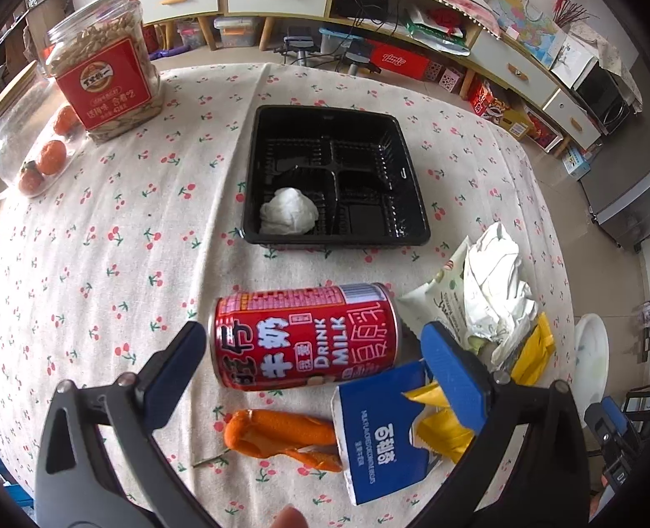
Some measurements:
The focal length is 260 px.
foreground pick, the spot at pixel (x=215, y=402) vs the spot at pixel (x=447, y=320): spot at pixel (x=215, y=402)
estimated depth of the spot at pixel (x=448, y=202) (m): 0.20
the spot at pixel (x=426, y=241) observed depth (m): 0.15
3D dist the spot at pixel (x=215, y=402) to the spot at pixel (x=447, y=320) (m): 0.16
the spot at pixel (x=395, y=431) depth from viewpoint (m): 0.11
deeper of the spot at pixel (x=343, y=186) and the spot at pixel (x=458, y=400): spot at pixel (x=343, y=186)
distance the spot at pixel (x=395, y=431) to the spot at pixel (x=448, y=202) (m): 0.18
